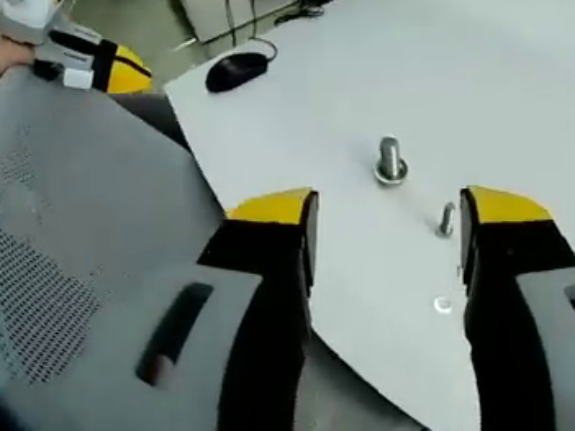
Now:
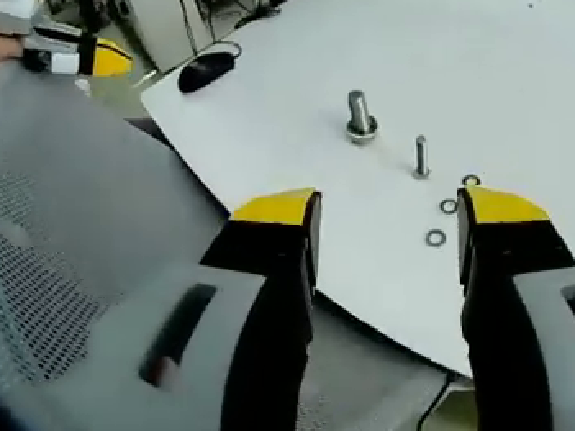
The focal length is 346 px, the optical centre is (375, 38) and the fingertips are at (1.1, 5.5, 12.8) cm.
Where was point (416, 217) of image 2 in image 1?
[433, 278]
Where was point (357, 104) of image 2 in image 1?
[390, 150]
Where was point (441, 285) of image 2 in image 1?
[446, 350]
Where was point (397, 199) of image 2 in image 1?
[416, 255]
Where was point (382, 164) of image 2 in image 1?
[405, 213]
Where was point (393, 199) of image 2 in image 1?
[412, 255]
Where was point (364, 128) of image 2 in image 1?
[393, 173]
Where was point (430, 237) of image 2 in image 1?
[442, 304]
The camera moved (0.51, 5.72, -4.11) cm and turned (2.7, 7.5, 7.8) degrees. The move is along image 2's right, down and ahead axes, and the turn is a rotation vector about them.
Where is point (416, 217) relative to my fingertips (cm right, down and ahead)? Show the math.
In image 1: (433, 278)
Lens distortion: too large to triangulate
Depth ≈ 30.6 cm
Right of the camera ≈ 4.1 cm
Down from the camera ≈ 17.6 cm
Offset = (right, down, depth) - fingertips = (4.1, 17.6, 30.6) - (1.1, 5.5, 12.8) = (3.0, 12.1, 17.8) cm
Between the fingers? no
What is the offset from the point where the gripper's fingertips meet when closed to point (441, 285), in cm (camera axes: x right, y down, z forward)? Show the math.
In image 1: (446, 350)
Lens distortion: too large to triangulate
Depth ≈ 24.0 cm
Right of the camera ≈ 5.7 cm
Down from the camera ≈ 21.5 cm
Offset = (right, down, depth) - fingertips = (5.7, 21.5, 24.0) - (1.1, 5.5, 12.8) = (4.6, 16.0, 11.2) cm
Between the fingers? no
